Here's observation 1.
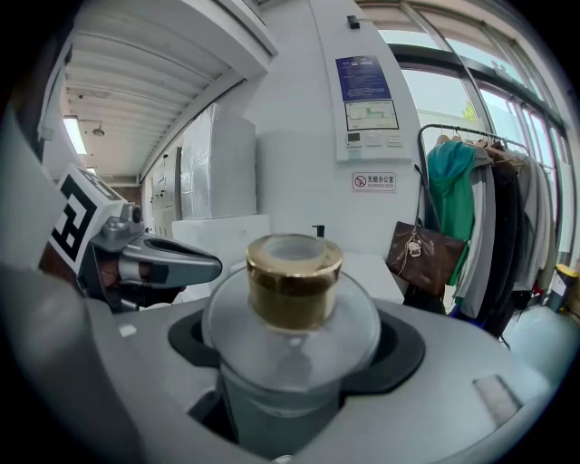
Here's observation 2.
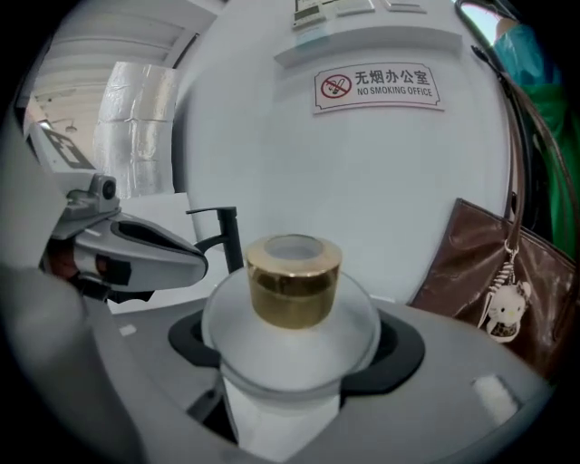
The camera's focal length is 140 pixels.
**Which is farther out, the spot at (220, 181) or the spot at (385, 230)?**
the spot at (220, 181)

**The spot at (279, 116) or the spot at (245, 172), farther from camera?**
the spot at (245, 172)

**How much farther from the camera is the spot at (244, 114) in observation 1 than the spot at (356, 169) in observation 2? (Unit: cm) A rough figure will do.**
77 centimeters

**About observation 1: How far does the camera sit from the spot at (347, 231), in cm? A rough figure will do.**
77 centimeters

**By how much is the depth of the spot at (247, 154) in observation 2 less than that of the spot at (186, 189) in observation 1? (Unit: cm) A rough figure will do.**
41 centimeters

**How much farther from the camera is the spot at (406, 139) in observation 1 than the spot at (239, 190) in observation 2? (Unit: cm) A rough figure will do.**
14 centimeters

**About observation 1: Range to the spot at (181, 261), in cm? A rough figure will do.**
11 centimeters

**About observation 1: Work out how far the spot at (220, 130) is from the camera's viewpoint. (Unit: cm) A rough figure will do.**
61 centimeters

